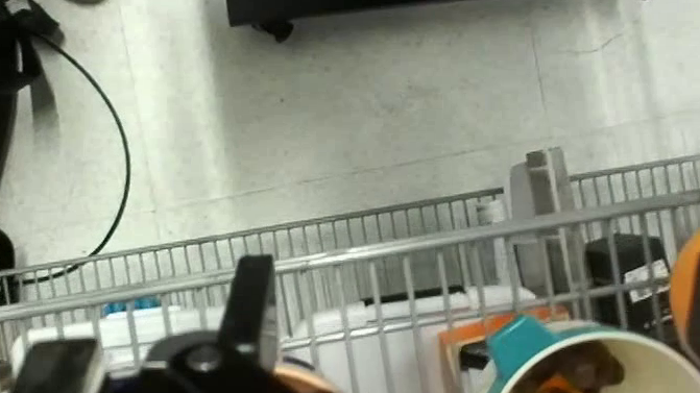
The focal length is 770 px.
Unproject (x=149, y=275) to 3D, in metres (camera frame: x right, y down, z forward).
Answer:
(-0.289, 0.115, 1.104)

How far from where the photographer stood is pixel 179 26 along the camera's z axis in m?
1.128

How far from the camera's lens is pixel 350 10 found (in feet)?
3.440

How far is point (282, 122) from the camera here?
44.52 inches

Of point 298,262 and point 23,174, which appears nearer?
point 298,262

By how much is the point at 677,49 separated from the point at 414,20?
1.298 feet

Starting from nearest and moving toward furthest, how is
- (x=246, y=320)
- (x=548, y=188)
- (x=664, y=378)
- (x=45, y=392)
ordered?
(x=45, y=392), (x=246, y=320), (x=664, y=378), (x=548, y=188)

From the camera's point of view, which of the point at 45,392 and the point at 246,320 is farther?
the point at 246,320

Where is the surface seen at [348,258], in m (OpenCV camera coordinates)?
(-0.001, 0.035, 0.430)

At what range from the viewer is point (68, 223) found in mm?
1124

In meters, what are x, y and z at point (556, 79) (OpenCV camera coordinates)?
(0.307, -0.174, 1.139)

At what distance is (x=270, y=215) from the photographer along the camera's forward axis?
112.9cm

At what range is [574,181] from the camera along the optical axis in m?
1.065

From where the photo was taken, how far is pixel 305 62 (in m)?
1.132

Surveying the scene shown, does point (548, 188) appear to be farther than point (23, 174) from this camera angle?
No

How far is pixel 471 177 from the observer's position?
1134 millimetres

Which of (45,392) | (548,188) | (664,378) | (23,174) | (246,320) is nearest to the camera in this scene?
(45,392)

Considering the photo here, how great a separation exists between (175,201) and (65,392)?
104.7 cm

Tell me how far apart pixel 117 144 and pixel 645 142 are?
78.1 centimetres

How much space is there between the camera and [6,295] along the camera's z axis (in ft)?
3.588

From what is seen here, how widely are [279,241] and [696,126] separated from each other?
64.2cm

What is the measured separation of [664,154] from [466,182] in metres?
0.297

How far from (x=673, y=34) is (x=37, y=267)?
3.189 feet
